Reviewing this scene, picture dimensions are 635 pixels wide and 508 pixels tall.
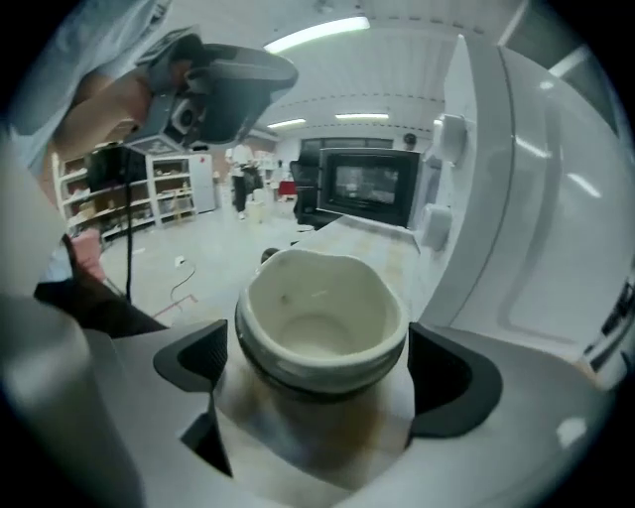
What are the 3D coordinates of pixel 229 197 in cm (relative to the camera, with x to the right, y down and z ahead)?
(-275.7, -168.9, 421.3)

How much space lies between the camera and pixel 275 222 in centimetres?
291.0

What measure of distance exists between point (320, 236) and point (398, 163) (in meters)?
0.335

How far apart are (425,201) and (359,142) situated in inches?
199.16

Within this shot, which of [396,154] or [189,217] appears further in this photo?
[189,217]

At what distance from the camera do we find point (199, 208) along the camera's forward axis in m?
3.522

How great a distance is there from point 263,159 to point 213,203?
2.304m

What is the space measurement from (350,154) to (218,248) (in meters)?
1.987

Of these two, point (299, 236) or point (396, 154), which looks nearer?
point (396, 154)

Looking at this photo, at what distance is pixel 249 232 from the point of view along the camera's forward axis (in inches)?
92.91

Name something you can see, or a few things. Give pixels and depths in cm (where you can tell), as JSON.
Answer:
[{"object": "black-fronted microwave", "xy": [372, 187], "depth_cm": 46.2}, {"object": "tall white appliance panel", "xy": [516, 198]}, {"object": "cup", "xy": [322, 317]}]

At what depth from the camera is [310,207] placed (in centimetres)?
167.3

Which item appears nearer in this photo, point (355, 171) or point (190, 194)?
point (355, 171)

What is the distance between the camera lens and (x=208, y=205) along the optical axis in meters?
3.726

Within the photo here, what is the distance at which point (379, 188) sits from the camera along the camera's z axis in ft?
1.475

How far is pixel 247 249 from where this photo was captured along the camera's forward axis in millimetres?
1830

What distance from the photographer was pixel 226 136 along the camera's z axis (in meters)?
0.126

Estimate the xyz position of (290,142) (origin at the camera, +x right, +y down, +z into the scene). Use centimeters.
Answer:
(-93.7, -389.0, 461.1)
